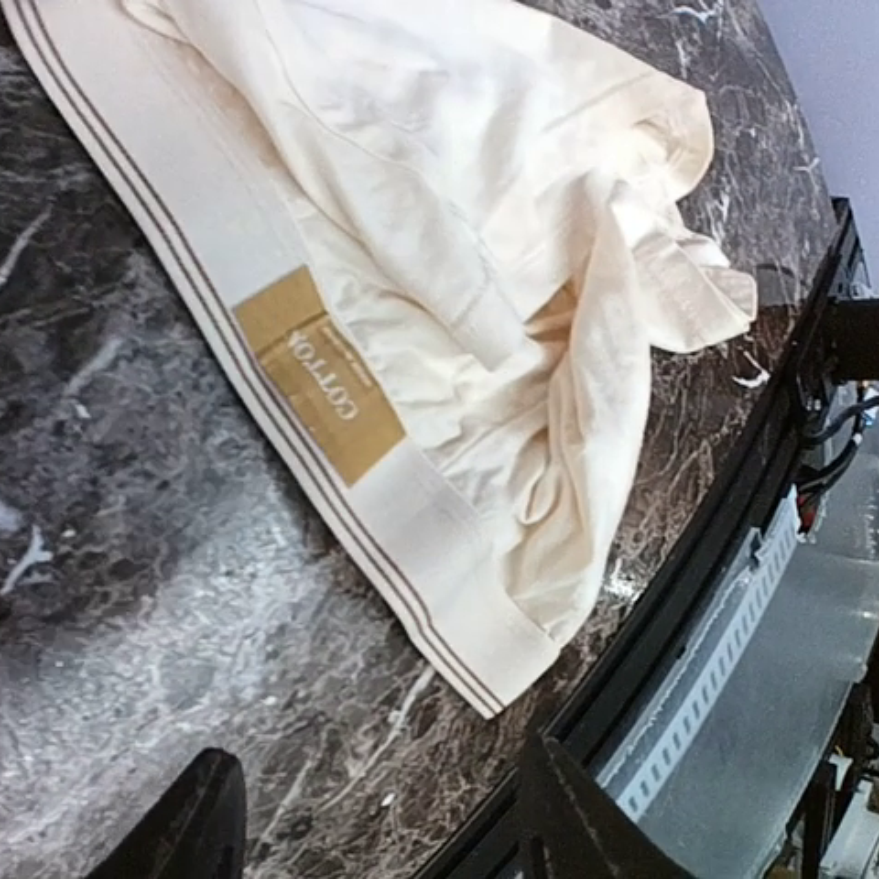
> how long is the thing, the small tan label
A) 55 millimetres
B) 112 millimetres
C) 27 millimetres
A
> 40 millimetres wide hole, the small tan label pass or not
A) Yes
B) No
A
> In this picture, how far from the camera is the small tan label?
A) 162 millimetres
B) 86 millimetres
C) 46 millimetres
A
